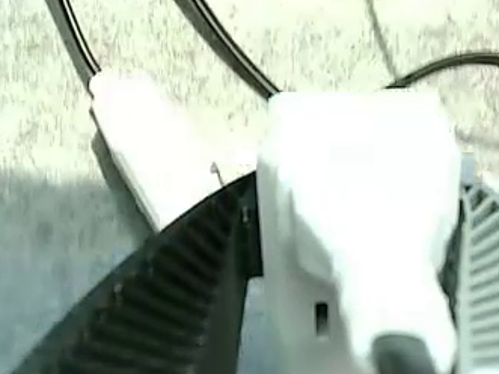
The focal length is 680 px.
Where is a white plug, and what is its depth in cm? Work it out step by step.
Location: (159, 153)
Edge pixels: (115, 160), (188, 118)
Apparent size = √((188 − 115)² + (160 − 118)²) = 84 px
Physical size ≈ 2.4 cm
Distance = focal length × physical size / apparent size = 680 × 2.4 / 84 = 19.4 cm
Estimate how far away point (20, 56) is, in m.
0.223
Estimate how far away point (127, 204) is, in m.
0.217
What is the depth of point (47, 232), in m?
0.211
